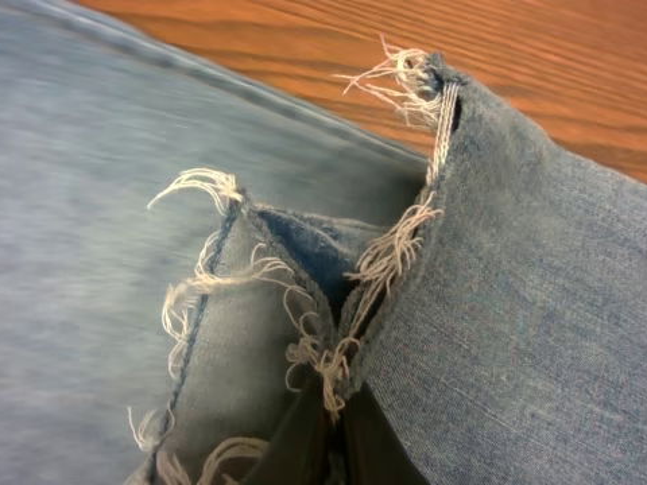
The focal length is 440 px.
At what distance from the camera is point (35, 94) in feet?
0.694

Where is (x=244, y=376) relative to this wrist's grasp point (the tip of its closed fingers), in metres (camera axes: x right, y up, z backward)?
(-0.032, -0.017, -0.074)

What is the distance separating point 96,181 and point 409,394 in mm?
166

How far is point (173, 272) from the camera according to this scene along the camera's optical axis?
19.4 cm

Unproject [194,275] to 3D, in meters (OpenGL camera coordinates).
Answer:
(-0.055, -0.014, -0.190)

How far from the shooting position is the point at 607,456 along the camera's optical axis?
0.577ft

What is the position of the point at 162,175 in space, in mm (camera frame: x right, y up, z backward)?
(-74, 31, -204)

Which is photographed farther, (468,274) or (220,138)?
(220,138)

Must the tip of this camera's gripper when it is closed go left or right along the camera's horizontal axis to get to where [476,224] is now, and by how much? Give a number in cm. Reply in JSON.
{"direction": "right", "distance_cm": 6.5}

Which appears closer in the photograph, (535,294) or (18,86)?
(535,294)

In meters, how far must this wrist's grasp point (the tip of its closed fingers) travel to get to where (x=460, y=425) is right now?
0.098

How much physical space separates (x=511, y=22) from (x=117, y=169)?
21.6 centimetres

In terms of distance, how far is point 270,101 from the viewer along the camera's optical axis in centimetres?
21.5

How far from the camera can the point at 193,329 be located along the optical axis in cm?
18.1

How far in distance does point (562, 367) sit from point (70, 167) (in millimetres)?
237

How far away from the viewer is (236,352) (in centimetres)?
17.1

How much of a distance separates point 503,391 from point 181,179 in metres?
0.167

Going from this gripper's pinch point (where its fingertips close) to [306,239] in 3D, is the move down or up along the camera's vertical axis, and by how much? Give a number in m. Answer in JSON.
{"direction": "up", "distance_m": 0.036}

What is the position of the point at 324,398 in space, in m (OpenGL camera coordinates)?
(0.000, -0.029, -0.080)

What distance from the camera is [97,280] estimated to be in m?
0.192

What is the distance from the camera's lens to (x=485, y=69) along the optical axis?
22.4 centimetres

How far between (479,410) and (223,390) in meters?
0.101

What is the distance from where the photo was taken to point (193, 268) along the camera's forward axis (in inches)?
7.60

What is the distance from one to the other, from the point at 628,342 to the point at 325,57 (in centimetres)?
19.6

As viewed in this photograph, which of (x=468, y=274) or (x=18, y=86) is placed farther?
(x=18, y=86)
